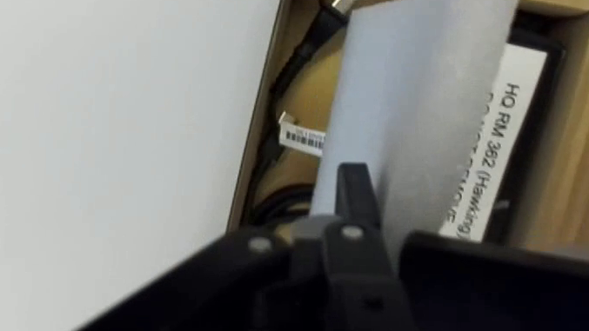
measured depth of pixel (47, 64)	30 cm
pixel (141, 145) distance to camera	31 cm
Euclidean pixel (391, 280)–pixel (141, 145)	22 cm
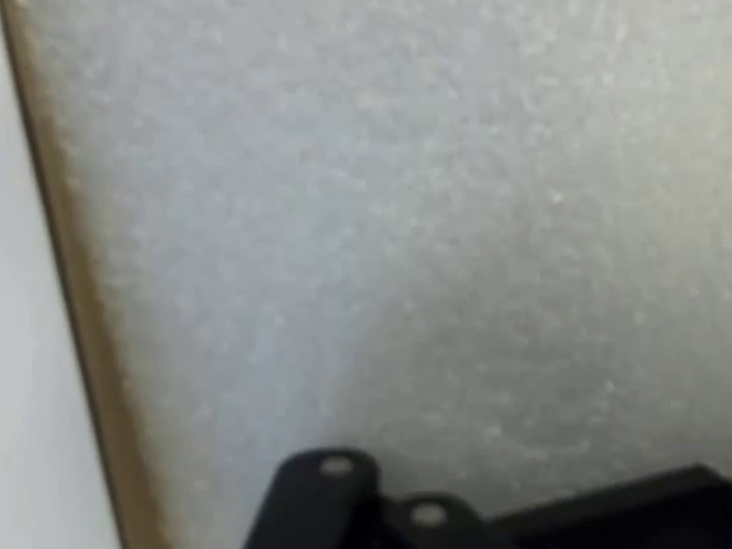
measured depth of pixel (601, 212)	14 cm
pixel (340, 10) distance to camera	14 cm
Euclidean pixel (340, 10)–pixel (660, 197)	5 cm
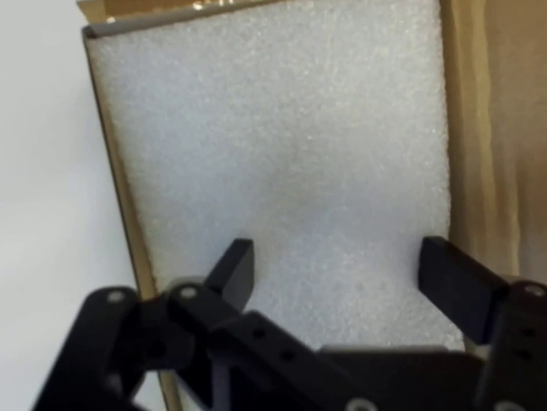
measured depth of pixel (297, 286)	17 cm
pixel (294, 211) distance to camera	17 cm
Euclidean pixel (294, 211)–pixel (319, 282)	3 cm
